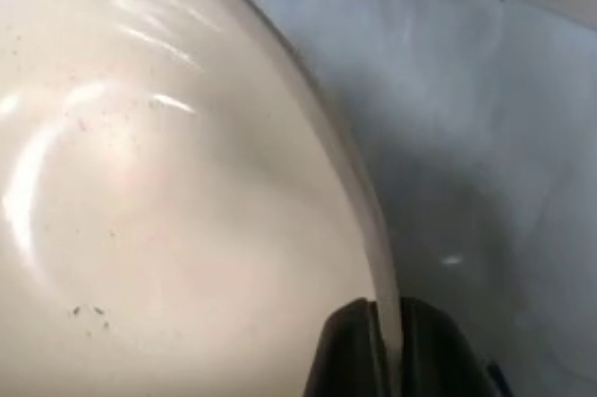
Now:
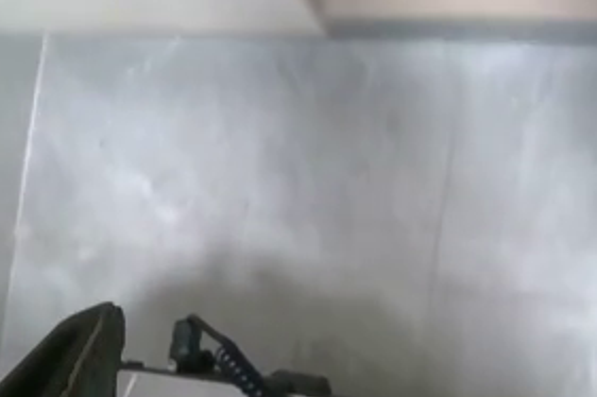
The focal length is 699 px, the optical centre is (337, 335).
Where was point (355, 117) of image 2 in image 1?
[451, 90]
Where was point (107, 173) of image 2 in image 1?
hidden
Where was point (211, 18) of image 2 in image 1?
out of view
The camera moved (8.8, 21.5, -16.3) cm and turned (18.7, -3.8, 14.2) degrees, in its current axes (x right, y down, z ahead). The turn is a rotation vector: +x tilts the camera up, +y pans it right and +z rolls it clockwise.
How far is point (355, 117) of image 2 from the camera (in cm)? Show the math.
Match in image 1: (451, 90)
Lens distortion: small
Corrected for the turn = (451, 90) rotated by (-18.7, 3.8, -14.2) degrees = (457, 300)
Parallax in y = 300 - 117 = 183 px
Pixels from centre = 300 - 335 = -35 px
Depth = (focal length × move down - pixels from centre × move ahead) / parallax = (699 × 21.5 - (-35) × (-16.3)) / 183 = (15028.5 - 570.5) / 183 = 14458 / 183 = 79.0 cm
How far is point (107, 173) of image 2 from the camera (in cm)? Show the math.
Match in image 1: hidden, so can't triangulate
Depth ≈ 88.6 cm
